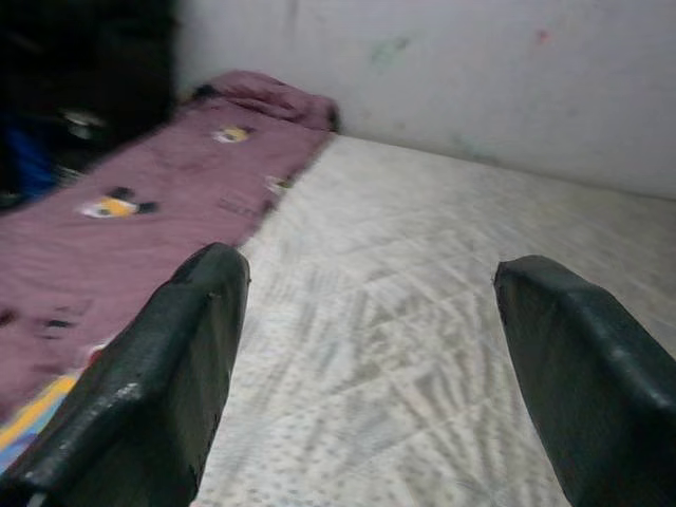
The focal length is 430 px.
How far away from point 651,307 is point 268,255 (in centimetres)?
74.7

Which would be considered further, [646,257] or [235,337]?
[646,257]

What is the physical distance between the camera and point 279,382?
22.57 inches

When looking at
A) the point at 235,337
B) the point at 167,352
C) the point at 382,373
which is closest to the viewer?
the point at 167,352

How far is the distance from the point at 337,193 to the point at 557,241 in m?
0.534

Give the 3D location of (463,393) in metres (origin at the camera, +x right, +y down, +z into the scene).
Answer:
(0.174, 0.202, 0.598)

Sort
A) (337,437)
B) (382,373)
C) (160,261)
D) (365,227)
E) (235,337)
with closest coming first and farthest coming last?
(235,337), (337,437), (382,373), (160,261), (365,227)

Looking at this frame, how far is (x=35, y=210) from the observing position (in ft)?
2.732

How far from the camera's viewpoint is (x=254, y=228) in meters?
0.876

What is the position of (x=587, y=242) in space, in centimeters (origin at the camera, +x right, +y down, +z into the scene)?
(59.8, -1.3, 103.1)

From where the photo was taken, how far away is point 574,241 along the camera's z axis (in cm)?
102.6

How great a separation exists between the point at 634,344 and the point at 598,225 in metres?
1.237

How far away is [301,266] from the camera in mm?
795

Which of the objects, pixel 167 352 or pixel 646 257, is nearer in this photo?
pixel 167 352

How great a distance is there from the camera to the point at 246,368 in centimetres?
58.6

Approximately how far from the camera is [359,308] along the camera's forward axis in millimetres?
717

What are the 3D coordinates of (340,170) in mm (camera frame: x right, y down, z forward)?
(7, -213, 1192)

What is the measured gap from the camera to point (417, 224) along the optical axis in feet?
3.249

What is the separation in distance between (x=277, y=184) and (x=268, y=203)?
0.093 metres

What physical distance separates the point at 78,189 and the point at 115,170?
101 millimetres

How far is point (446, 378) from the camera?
616 mm

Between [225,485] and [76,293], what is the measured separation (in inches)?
14.59

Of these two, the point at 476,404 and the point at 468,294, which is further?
the point at 468,294
